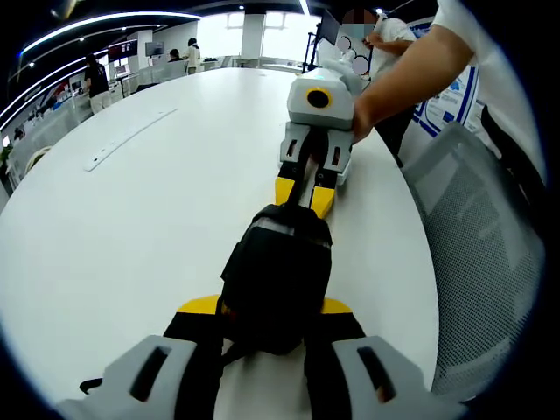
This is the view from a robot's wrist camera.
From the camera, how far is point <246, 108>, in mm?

That's 425 mm.

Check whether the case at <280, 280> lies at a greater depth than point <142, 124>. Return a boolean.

false

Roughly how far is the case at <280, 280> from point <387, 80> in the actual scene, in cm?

That's roughly 35.1 cm.

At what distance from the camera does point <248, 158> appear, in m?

Maybe 0.259 m.

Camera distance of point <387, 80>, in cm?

It's about 21.1 cm away.

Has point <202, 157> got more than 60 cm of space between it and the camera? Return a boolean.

false

